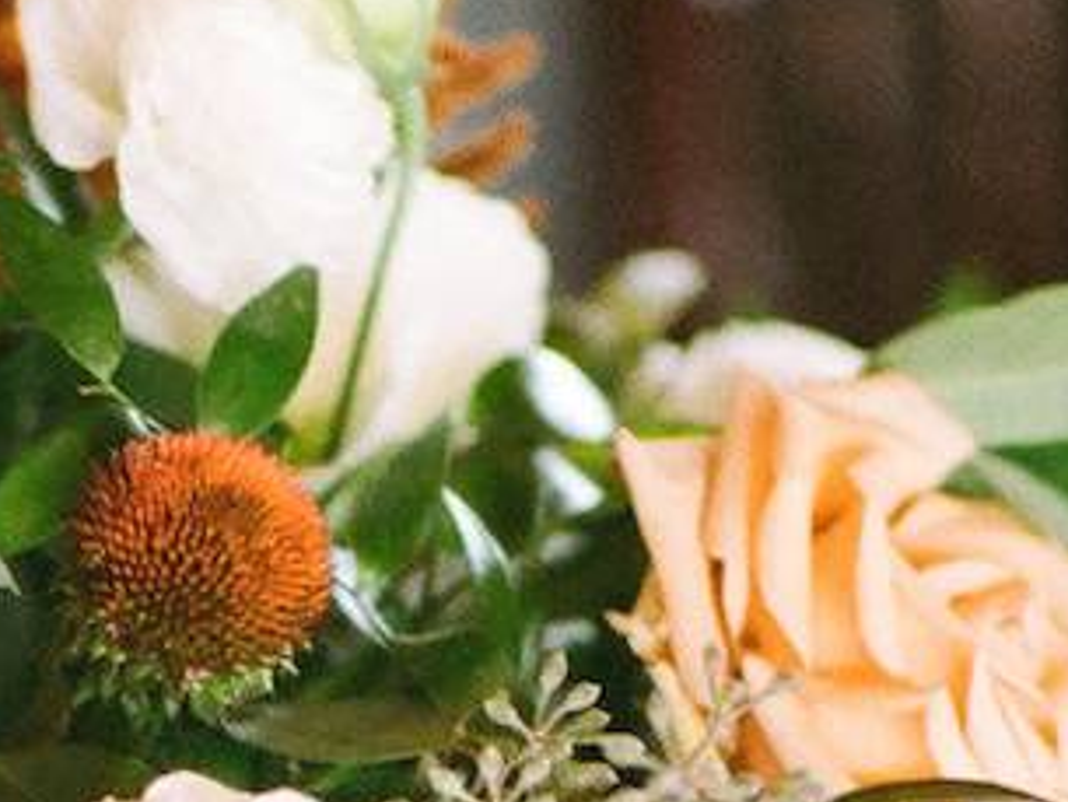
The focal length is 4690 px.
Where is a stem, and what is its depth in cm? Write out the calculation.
Location: (386, 257)
Opposite edges: (337, 453), (418, 92)
Size in pixels = √((418 - 337)² + (453 - 92)²) = 370 px
Actual size ≈ 6.4 cm
Distance = focal length · actual size / size in pixels = 4690 · 6.4 / 370 = 81.1 cm
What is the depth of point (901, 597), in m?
0.779
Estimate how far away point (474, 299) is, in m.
0.830
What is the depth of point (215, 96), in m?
0.776
